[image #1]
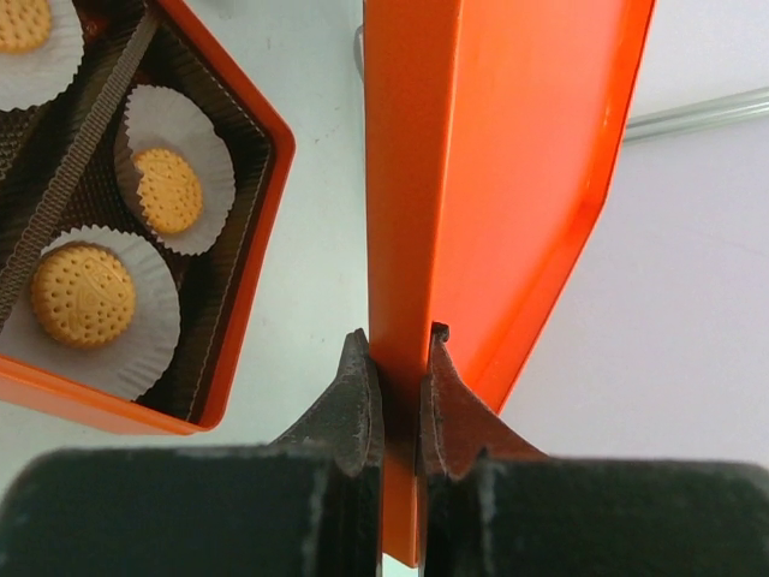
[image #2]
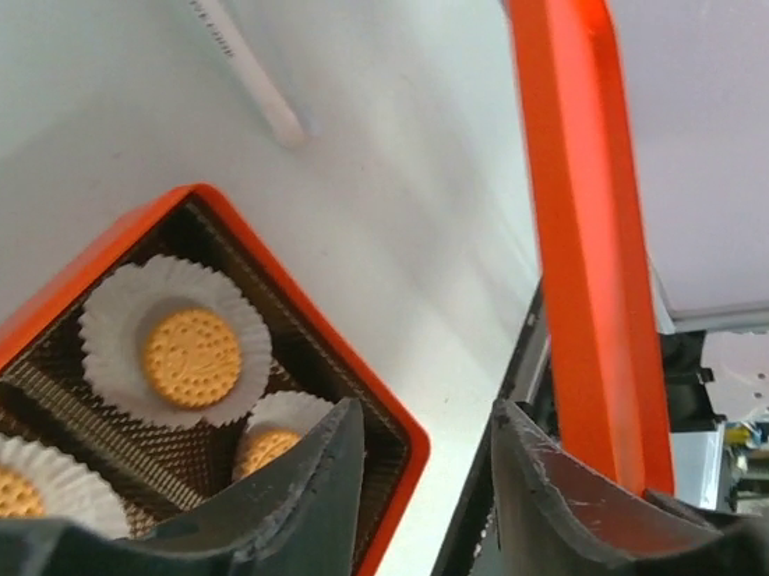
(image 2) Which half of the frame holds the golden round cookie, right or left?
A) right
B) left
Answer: B
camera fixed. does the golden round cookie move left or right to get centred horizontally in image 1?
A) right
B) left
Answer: A
